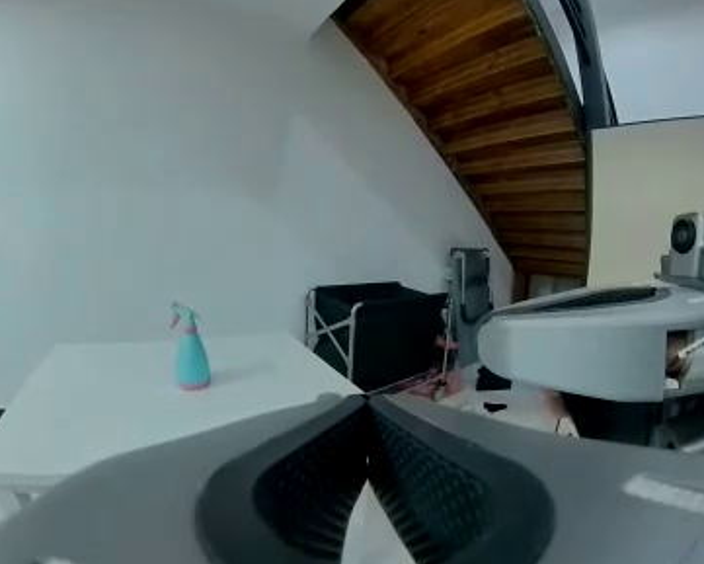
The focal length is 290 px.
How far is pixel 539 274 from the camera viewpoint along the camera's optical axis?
316.2 cm

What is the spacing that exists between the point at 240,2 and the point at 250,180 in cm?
108.6

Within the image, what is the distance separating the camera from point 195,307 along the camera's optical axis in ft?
4.973

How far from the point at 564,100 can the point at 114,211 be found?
2.594 meters

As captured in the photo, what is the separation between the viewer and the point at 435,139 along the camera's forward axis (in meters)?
2.246

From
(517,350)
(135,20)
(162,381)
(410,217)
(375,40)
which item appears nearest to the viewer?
(517,350)

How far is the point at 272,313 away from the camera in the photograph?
176.8 cm

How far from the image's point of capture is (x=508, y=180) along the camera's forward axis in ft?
7.607

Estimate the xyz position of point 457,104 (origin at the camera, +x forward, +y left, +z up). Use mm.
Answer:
(1897, -790, 1328)

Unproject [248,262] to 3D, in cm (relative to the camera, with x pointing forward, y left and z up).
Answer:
(164.0, 59.3, 10.7)

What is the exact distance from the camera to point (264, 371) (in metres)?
0.764

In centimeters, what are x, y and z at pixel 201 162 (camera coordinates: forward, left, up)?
(139.1, 80.1, 61.7)

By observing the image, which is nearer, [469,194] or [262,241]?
[262,241]

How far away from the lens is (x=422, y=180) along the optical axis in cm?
228.6

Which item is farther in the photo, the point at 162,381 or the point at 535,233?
the point at 535,233

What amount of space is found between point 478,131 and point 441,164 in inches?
17.64

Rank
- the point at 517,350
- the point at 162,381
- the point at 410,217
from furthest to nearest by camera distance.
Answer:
1. the point at 410,217
2. the point at 162,381
3. the point at 517,350

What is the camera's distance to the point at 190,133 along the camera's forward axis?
1.324 metres

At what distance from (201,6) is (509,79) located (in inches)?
74.90

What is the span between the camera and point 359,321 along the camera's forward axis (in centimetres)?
144.7

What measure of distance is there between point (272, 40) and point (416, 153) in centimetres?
135.6

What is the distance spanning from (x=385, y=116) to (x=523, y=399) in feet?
7.700

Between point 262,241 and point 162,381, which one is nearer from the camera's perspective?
point 162,381
